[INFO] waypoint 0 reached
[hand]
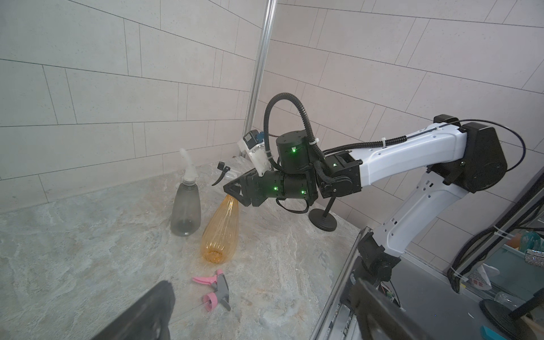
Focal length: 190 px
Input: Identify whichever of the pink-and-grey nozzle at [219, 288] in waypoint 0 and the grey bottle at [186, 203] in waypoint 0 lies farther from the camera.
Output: The grey bottle is more distant.
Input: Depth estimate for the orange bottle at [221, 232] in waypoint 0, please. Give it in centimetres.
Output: The depth is 46.4 centimetres.
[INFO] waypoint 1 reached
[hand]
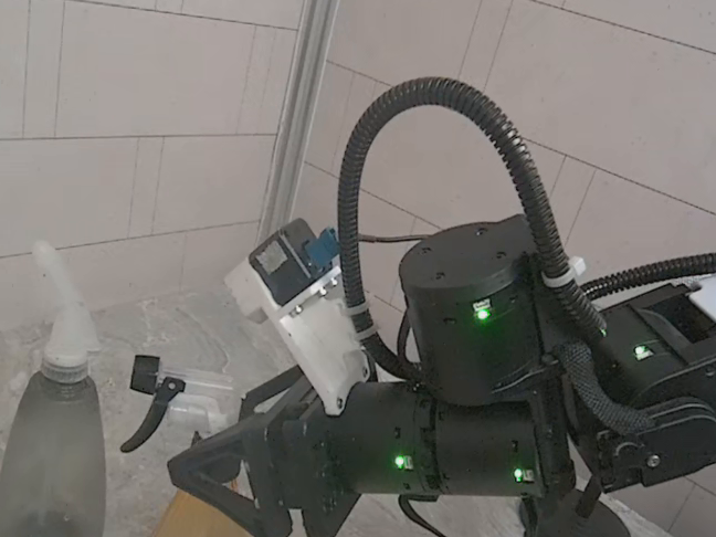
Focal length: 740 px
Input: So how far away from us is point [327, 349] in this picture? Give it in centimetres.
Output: Estimated at 38.4 centimetres.
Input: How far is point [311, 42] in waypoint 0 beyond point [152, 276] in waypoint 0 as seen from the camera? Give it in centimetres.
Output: It's 32.9 centimetres deeper.
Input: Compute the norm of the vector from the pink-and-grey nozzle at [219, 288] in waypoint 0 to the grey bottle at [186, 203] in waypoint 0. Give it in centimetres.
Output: It comes to 21.2 centimetres.
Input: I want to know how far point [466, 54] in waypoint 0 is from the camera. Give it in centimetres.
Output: Its depth is about 52.4 centimetres.
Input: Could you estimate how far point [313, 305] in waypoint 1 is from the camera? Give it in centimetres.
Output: Its depth is about 38.9 centimetres.
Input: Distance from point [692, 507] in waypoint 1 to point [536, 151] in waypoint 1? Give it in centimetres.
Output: Looks like 39.9 centimetres.
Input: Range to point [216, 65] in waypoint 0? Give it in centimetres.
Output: Somewhere near 72.5 centimetres.
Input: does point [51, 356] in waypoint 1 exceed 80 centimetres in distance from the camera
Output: No.
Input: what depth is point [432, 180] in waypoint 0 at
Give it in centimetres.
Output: It's 38.9 centimetres away.
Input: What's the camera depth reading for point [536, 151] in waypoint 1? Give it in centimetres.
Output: Point [536, 151] in waypoint 1 sits about 85.4 centimetres away.
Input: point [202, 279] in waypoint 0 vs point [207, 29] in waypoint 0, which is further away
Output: I think point [207, 29] in waypoint 0.
